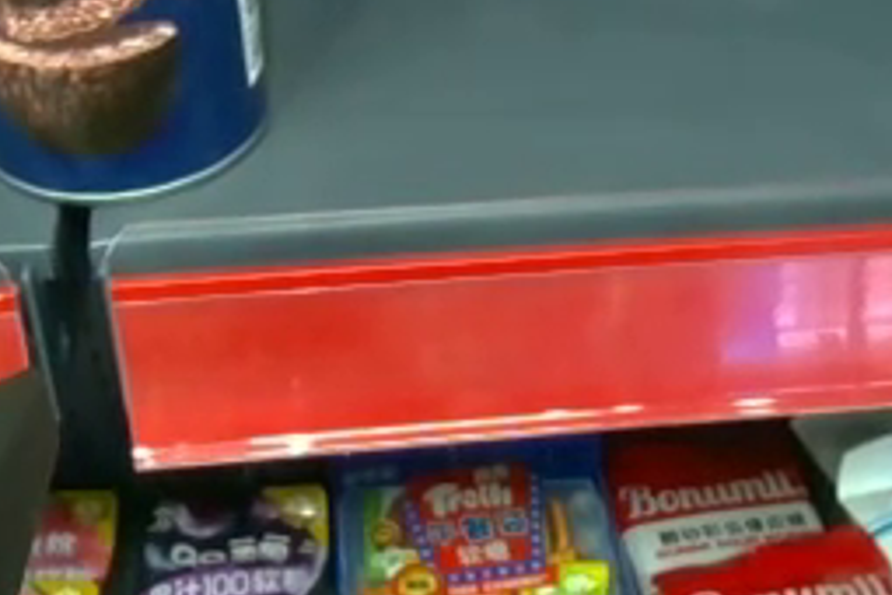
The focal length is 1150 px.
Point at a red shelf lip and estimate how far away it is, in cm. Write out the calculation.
Pixel: (596, 337)
Edges: (823, 230), (836, 408)
Size in pixels = sqrt((836 - 823)^2 + (408 - 230)^2) = 178 px
Actual size ≈ 3.9 cm
Depth = focal length * actual size / size in pixels = 1150 * 3.9 / 178 = 25.2 cm
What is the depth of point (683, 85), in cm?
27.4
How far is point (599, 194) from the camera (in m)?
0.240
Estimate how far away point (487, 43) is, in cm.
28.7
